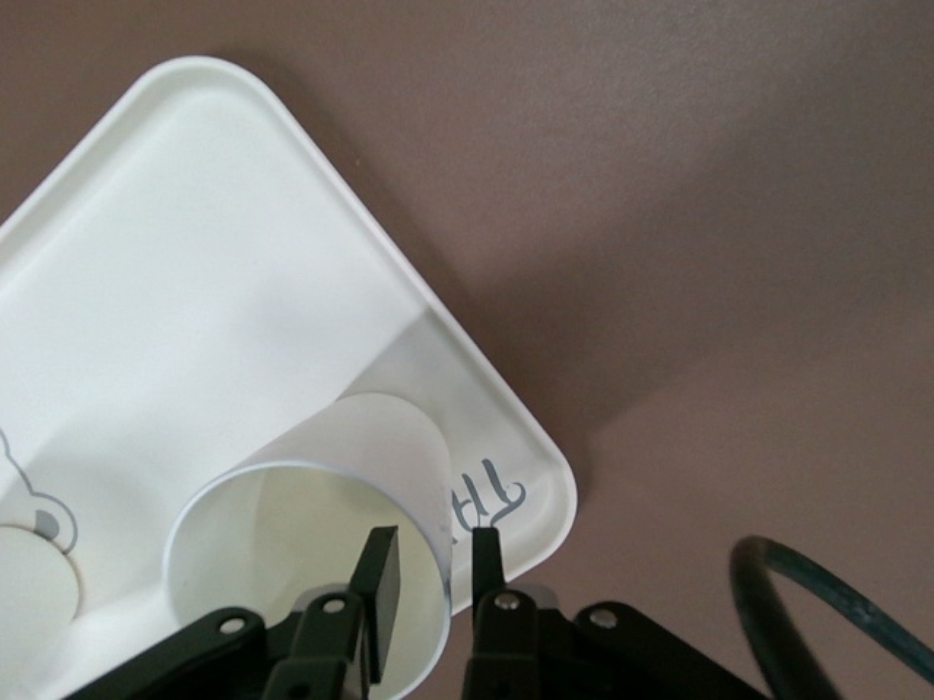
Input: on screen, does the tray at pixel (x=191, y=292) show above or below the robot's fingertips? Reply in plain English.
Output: The tray at pixel (x=191, y=292) appears above the robot's fingertips in the picture.
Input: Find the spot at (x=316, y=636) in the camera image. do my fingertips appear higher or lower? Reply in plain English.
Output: The fingertips are higher in the camera image.
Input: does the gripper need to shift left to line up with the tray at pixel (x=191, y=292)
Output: yep
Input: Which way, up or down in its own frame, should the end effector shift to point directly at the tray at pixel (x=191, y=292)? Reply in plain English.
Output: For pointing at the tray at pixel (x=191, y=292), the required vertical shift in the gripper frame is up.
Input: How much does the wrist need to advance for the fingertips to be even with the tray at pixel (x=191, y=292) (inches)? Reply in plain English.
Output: The forward offset of the tray at pixel (x=191, y=292) from the gripper's fingertips along the tool axis is 2.2 in.
